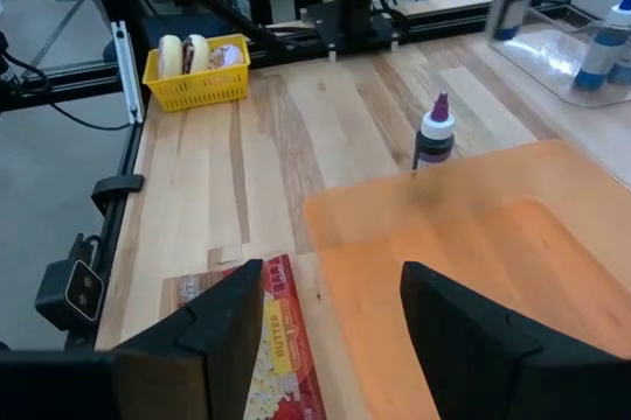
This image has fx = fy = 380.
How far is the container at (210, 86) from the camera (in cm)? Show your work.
Actual size ≈ 14.8 cm
Edge pixels: (145, 83), (249, 63)
Size in the image = √((249 − 145)² + (83 − 63)²) = 106 px
Distance from the camera = focal length × actual size ÷ size in the image = 380 × 14.8 ÷ 106 = 53.1 cm
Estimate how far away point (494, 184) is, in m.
0.372
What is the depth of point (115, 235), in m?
0.412
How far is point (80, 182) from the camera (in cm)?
188.0
